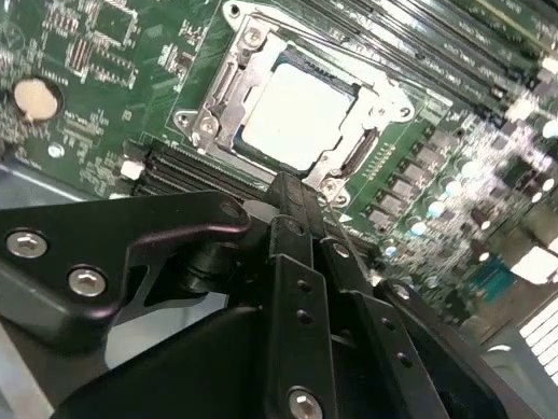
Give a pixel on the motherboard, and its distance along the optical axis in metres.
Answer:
[79, 38], 0.194 metres

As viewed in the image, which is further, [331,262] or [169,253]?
[331,262]

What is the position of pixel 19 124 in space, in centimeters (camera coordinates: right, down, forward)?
(-13.3, -4.4, 21.2)

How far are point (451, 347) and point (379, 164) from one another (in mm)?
139

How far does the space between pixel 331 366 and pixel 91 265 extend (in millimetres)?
45

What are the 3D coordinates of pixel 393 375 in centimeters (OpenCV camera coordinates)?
(2.1, 3.0, 7.8)

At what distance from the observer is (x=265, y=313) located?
0.08m

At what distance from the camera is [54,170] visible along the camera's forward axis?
226 millimetres

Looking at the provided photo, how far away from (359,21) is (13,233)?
0.17 meters

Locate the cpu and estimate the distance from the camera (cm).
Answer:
(294, 115), 20.7 cm

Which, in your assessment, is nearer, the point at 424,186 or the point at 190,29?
the point at 190,29

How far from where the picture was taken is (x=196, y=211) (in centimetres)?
10.2

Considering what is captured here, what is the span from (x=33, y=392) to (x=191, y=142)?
0.17 metres

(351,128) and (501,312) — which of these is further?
(501,312)

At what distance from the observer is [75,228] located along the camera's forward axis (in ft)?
0.25

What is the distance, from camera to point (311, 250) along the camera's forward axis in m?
0.12

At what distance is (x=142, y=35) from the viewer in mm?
194

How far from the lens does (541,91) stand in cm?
19.5

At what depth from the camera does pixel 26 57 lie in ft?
0.65
